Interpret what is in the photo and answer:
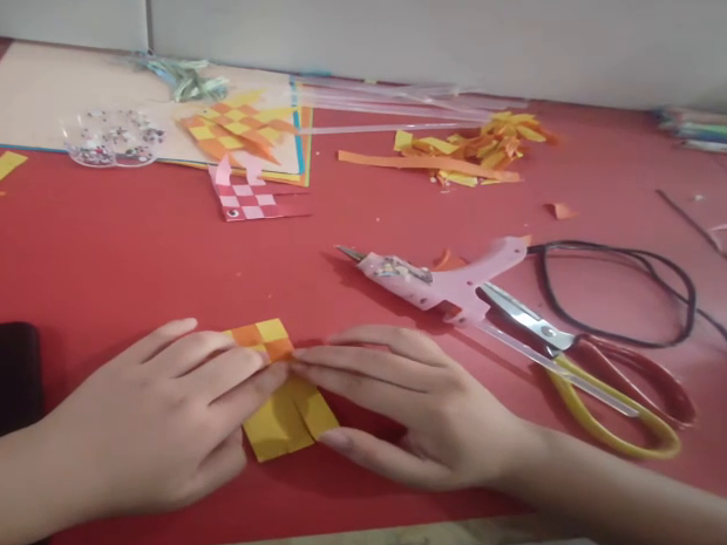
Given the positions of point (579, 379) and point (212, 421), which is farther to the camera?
point (579, 379)

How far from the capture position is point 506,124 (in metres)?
0.48

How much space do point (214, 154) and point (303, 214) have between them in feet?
0.36

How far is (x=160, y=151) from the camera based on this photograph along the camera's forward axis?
0.29 m

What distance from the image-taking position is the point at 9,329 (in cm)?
16.4

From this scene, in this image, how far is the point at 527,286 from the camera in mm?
396

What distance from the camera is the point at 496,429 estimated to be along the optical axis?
0.23m

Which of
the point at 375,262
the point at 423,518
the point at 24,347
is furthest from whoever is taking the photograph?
the point at 375,262

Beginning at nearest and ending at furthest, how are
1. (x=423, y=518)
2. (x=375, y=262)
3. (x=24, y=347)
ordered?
1. (x=24, y=347)
2. (x=423, y=518)
3. (x=375, y=262)

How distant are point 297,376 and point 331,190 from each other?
0.23m

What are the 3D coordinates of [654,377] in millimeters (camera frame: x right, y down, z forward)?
(210, 110, 374)

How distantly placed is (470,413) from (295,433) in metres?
0.10

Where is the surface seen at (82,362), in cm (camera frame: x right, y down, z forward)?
(-16.9, 7.5, 18.3)

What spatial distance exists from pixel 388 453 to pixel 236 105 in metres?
0.41

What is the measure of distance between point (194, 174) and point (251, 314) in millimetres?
179

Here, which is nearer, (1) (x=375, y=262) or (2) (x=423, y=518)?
(2) (x=423, y=518)

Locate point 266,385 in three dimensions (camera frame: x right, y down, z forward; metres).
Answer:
(-0.055, 0.090, 0.209)

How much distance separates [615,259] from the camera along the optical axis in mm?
463

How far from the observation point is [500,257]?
34.1cm

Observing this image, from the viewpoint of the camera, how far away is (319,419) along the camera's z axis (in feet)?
0.75

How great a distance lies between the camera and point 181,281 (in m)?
0.24

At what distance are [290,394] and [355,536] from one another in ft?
0.34

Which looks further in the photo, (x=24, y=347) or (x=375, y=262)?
(x=375, y=262)
